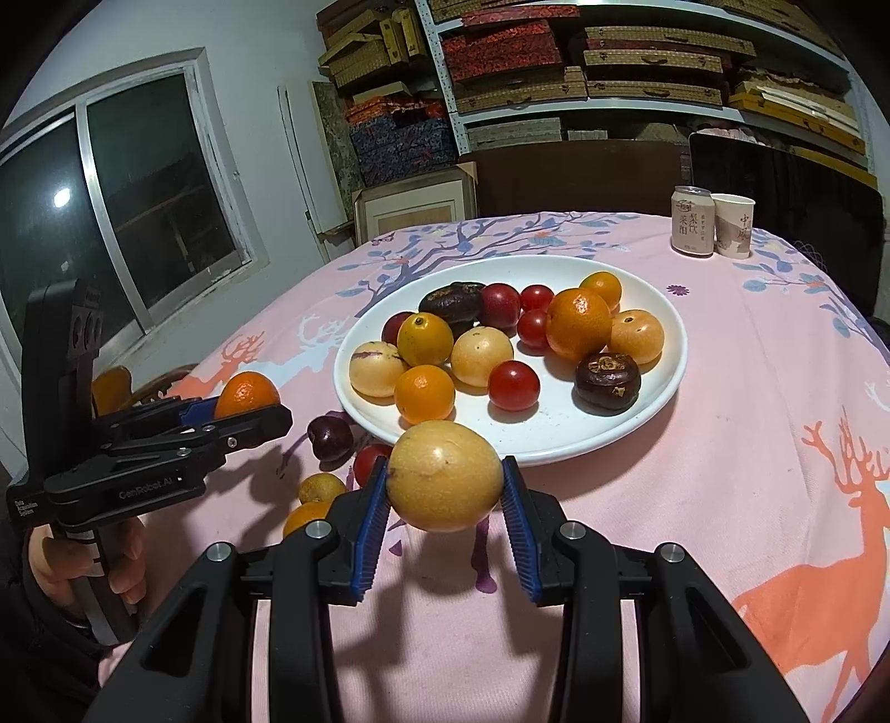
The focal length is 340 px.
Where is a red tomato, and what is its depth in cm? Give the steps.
Pixel: (514, 385)
Edge pixels: (488, 385), (539, 385)
Span in pixels = 539 - 488 = 51 px
Physical span: about 2.9 cm
Distance = focal length * physical span / span in pixels = 340 * 2.9 / 51 = 19.3 cm
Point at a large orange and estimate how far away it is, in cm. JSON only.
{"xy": [579, 320], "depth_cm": 19.5}
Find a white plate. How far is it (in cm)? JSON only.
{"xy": [560, 430], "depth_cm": 18.4}
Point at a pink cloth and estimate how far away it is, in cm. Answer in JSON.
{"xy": [446, 641], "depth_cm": 11.4}
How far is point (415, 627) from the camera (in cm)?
12.2
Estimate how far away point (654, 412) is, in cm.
14.4
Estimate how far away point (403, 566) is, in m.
0.15
